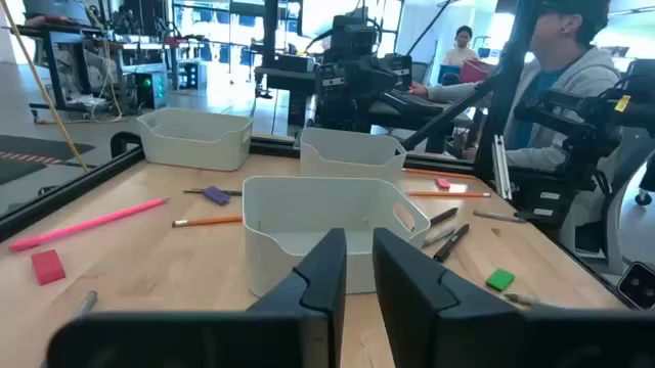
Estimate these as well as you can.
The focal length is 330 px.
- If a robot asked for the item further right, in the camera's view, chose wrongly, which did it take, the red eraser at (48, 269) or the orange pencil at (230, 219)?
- the red eraser
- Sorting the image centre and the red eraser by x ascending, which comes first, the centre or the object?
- the object
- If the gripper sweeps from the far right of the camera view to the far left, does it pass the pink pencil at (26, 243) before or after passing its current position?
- after
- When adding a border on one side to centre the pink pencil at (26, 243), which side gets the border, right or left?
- left
